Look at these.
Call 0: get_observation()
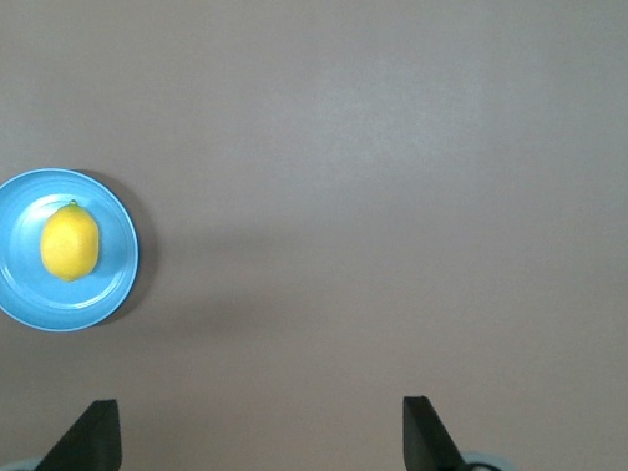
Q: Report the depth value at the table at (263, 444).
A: 24.7 inches
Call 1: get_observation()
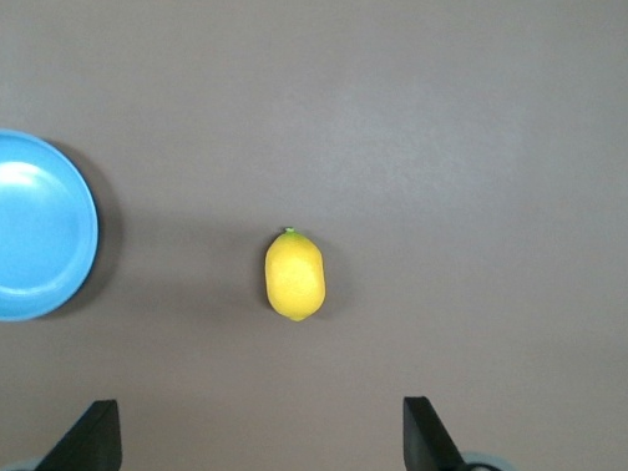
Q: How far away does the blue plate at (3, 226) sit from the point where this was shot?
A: 19.6 inches
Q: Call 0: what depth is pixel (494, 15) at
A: 22.7 inches
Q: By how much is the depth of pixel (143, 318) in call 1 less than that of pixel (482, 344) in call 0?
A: 4.0 inches
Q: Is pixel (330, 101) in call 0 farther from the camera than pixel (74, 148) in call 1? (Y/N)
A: Y
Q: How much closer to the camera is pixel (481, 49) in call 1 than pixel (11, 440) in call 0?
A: 4.4 inches
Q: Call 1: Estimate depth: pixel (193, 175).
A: 20.0 inches
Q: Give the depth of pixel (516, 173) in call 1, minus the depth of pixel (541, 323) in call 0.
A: -4.3 inches
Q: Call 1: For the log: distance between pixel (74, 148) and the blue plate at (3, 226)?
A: 4.4 inches
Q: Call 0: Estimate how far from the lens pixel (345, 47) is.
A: 22.5 inches
